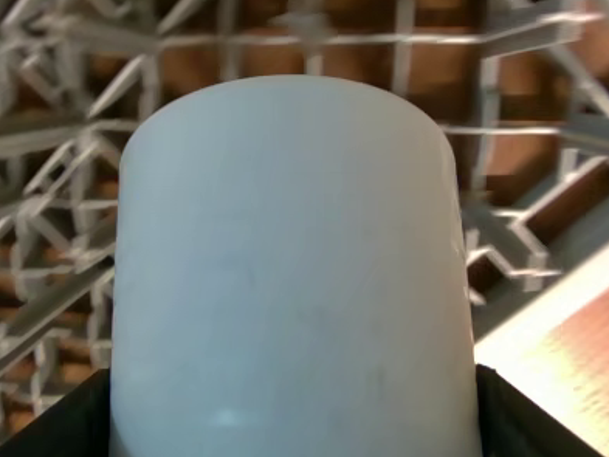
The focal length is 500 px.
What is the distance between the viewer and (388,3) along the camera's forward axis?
8.61 inches

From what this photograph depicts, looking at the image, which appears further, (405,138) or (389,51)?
(389,51)

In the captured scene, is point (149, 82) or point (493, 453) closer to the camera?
point (493, 453)

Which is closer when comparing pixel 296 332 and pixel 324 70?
pixel 296 332

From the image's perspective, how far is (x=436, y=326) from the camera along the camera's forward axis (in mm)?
80

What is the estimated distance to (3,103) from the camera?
0.235 meters

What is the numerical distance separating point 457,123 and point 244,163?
0.177 meters

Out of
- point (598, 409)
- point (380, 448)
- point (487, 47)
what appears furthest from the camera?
point (598, 409)

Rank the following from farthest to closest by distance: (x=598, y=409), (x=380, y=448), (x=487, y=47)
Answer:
(x=598, y=409), (x=487, y=47), (x=380, y=448)

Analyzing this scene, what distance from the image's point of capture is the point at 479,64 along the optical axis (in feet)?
0.733

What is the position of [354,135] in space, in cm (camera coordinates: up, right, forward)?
(1.5, 0.8, 8.1)

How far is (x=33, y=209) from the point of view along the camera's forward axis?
0.248 m

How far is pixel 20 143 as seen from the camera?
216 millimetres

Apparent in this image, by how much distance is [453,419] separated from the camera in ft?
0.257

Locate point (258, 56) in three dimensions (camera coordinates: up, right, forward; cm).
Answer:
(7.8, -2.1, 22.7)

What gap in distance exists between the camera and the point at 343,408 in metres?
0.069

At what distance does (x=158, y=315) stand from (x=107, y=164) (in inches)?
7.43

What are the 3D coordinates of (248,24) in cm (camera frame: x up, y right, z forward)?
(9.1, -2.5, 22.3)

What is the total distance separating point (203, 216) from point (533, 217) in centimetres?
20.4

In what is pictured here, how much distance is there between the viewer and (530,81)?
22.4 centimetres

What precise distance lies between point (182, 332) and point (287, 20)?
0.183 meters

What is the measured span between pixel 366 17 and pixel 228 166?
0.170 meters
